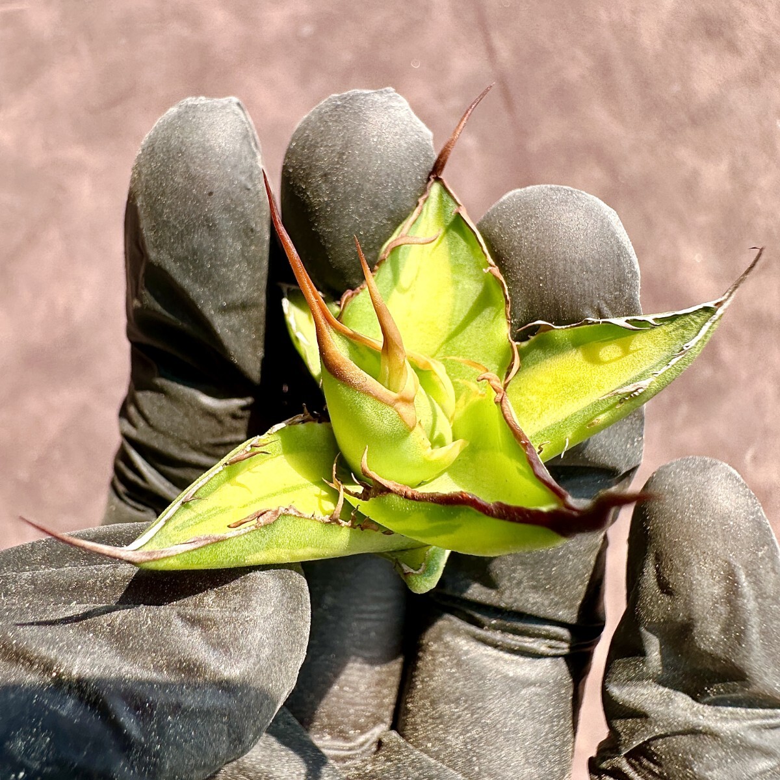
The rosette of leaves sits 0.130 metres from the camera.
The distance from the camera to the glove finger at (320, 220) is 0.154 metres.
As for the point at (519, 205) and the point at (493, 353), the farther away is the point at (519, 205).
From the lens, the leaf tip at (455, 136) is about 0.136 metres away.
